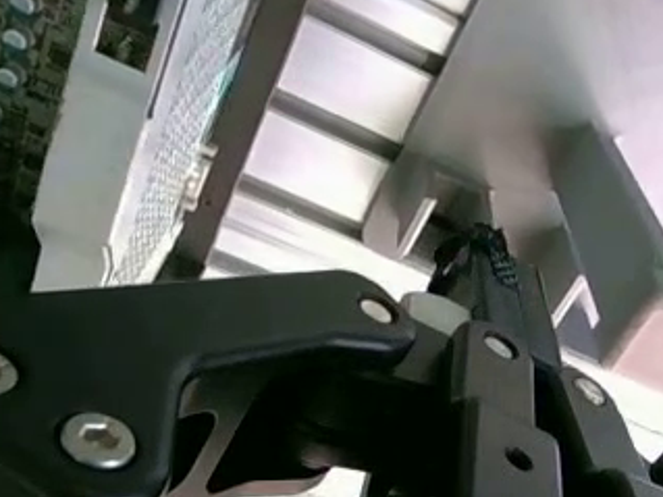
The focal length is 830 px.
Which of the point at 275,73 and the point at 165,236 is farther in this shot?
the point at 275,73

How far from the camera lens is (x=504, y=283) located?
0.503 ft

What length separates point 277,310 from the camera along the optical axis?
107 mm

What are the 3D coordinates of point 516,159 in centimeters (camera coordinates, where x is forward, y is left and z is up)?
(34.0, -7.7, 3.7)

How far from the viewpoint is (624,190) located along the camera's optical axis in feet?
0.908

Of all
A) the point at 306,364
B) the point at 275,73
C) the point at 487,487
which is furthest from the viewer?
the point at 275,73

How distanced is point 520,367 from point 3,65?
0.884 ft

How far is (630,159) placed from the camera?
0.335 m

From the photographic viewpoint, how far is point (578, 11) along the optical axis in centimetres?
31.2

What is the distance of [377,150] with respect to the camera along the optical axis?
13.84 inches

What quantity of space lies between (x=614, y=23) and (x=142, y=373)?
0.277m

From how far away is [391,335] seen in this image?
4.42 inches

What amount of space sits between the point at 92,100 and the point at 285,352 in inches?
3.58

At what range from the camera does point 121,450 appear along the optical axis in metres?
0.076

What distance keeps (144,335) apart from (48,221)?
10.0cm

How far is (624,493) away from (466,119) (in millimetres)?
255

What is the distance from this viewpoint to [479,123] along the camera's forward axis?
33.6 centimetres

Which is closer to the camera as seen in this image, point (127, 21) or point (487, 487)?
point (487, 487)

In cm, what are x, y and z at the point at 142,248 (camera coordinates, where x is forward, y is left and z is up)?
(24.3, 5.3, -0.1)

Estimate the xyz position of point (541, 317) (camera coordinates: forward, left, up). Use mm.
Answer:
(146, -38, -12)

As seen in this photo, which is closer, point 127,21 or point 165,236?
point 127,21

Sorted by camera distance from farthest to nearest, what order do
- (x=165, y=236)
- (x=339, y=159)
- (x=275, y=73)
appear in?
(x=339, y=159) → (x=275, y=73) → (x=165, y=236)
